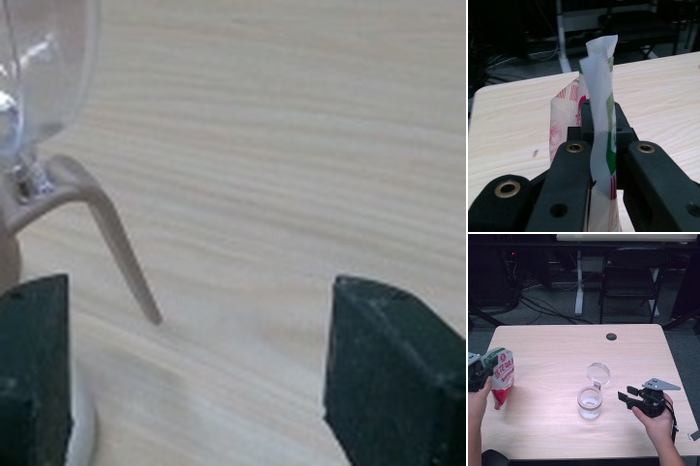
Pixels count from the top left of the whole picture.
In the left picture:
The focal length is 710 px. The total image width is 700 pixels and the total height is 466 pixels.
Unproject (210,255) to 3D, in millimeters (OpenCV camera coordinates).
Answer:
(-10, 9, 277)

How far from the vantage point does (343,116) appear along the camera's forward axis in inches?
12.95

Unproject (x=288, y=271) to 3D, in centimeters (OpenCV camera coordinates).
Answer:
(1.9, 1.5, 26.5)

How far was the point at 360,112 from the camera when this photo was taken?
32.9cm

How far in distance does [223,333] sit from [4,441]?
0.181m

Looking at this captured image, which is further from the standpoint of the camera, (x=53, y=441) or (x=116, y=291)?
(x=116, y=291)

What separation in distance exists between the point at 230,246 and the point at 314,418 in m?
0.083

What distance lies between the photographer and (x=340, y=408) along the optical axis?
0.101 metres

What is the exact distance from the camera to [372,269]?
261 millimetres

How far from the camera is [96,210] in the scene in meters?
0.187

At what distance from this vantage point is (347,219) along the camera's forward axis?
11.07 inches

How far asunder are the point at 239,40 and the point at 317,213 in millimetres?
145

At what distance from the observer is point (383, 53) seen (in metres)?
0.360

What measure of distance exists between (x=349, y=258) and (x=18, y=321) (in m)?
0.193

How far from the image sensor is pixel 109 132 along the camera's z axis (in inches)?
13.70

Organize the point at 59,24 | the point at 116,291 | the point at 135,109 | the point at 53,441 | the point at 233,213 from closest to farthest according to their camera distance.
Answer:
the point at 53,441
the point at 59,24
the point at 116,291
the point at 233,213
the point at 135,109

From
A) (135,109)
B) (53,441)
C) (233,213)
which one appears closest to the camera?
(53,441)

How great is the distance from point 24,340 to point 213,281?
0.615 ft

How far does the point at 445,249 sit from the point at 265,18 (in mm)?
195

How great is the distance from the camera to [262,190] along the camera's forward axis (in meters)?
0.300

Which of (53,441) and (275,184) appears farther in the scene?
(275,184)

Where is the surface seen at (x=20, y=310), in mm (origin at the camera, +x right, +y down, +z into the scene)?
(-27, 10, 88)
